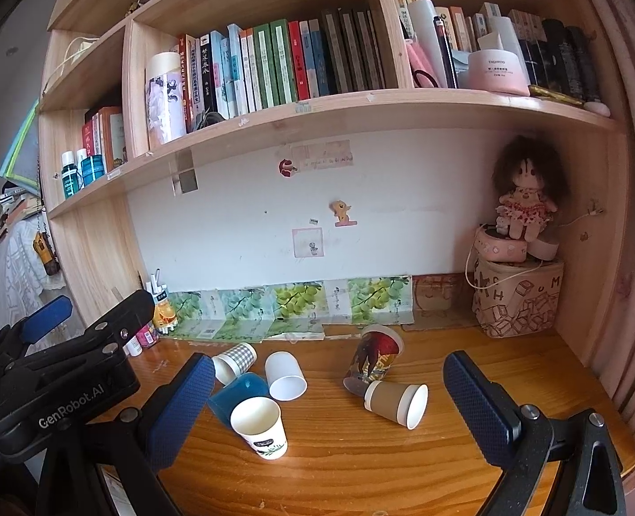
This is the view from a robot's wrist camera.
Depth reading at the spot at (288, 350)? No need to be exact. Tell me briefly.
I'd say 597 millimeters.
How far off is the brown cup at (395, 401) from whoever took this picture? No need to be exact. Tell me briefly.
About 345 millimeters.
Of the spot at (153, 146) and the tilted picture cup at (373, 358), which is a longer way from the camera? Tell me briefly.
The tilted picture cup at (373, 358), I'd say.
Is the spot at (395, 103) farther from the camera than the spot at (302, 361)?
No.
